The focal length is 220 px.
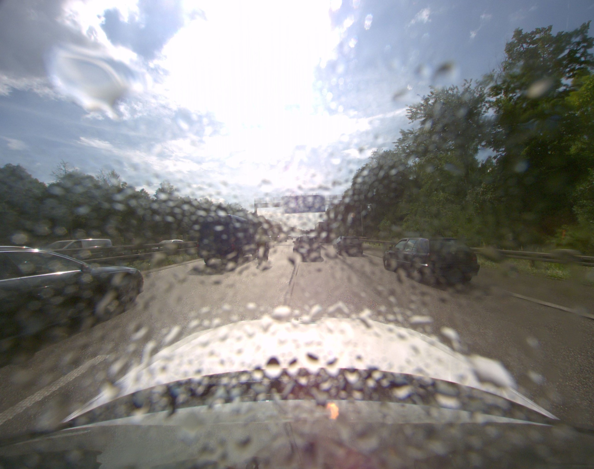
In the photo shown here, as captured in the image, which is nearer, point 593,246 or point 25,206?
point 593,246

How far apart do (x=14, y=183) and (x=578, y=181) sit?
267 feet

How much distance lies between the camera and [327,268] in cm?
986

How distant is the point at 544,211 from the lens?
1380 centimetres

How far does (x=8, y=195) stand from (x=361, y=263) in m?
80.5

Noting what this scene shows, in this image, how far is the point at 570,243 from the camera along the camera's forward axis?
388 inches

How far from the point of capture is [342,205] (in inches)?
2037

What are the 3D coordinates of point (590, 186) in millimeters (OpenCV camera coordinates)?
(13349, -2142, 10250)

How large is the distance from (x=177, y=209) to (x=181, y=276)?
225 ft

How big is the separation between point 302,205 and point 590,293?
123ft

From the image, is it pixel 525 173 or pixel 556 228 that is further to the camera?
pixel 525 173

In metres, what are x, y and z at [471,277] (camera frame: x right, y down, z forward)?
(5.02, 1.29, 6.54)

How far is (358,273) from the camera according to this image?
861cm

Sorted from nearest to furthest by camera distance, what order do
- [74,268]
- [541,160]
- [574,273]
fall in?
[74,268]
[574,273]
[541,160]

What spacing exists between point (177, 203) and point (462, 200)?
2843 inches

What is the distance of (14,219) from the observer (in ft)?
156

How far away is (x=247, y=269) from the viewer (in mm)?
10163

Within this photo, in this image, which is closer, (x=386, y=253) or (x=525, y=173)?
(x=386, y=253)

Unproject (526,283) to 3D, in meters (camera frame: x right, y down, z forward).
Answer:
(6.70, 1.46, 6.60)

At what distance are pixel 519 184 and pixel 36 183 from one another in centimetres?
9330

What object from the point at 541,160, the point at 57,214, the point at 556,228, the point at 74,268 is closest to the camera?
the point at 74,268

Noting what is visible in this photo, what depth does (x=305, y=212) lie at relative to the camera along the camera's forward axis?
41.6m

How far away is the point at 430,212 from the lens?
79.3ft
